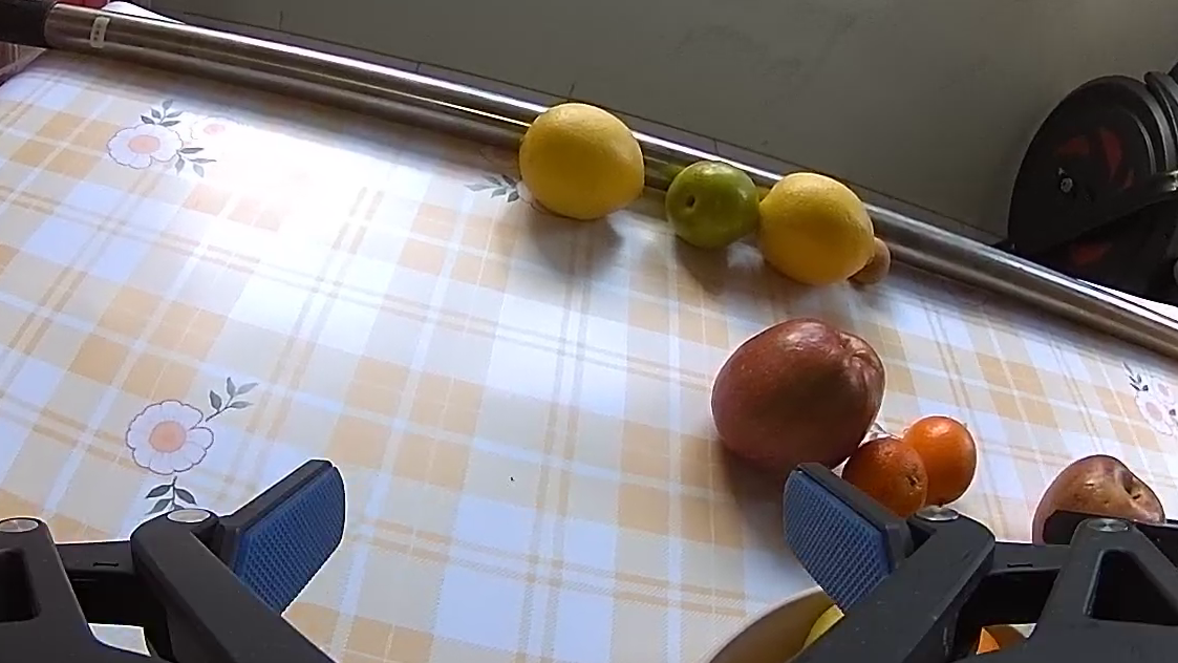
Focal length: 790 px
Rebuilding this photo as paper cutout layers, should the lemons be placed in front of the held apple seen at (x=1096, y=491)?
No
From the camera's view, which side of the lemons should I push, right or left, to slide it away from the free apple seen at (x=797, y=391)?
Right
Advising a photographer using on-camera flash on two matching objects: which risks being overexposed, the lemons or the held apple seen at (x=1096, y=491)?
The held apple
If you slide a card upward over the picture from the bottom, which of the lemons or the held apple seen at (x=1096, y=491) disappears sooner?
The held apple
Reading the photo as a north-up map, which of the lemons or the held apple seen at (x=1096, y=491) would you reach first when walking in from its southern edge?
The held apple
After swapping the lemons with the mandarins seen at (x=886, y=473), is the lemons on the left or right side of the mandarins seen at (x=886, y=473), as seen by the camera?
Right
